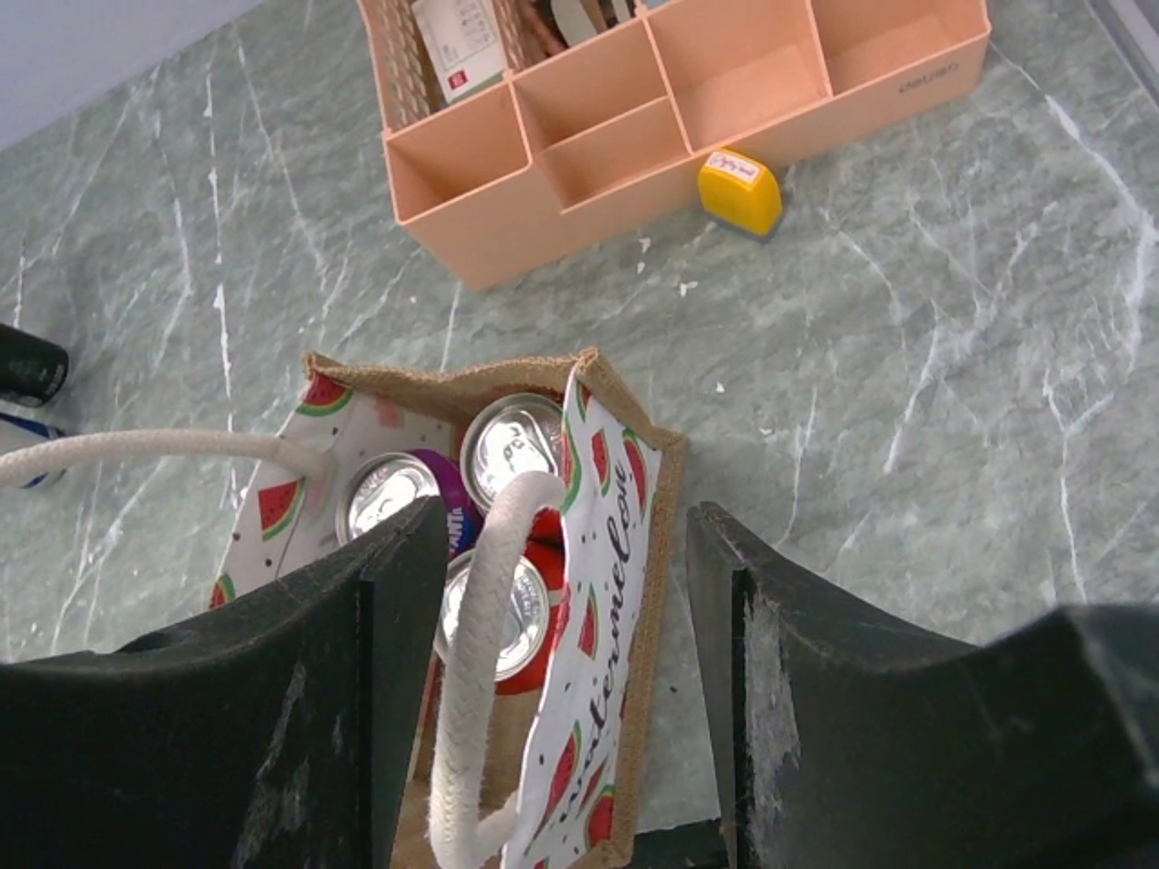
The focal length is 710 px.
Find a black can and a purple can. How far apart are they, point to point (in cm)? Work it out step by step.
Black can: pixel (33, 366), depth: about 54.8 cm
Purple can: pixel (392, 480), depth: about 31.8 cm
Offset across the image: about 35.4 cm
Depth offset = 54.8 - 31.8 = 23.0 cm
Distance = sqrt(offset across the image^2 + depth offset^2) = sqrt(35.4^2 + 23.0^2) = 42.2 cm
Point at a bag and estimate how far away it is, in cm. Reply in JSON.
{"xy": [565, 755], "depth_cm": 25.9}
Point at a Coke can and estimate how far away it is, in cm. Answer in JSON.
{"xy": [536, 589], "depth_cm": 28.6}
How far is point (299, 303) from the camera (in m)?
0.521
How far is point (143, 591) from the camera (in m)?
0.498
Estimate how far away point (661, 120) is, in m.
0.403
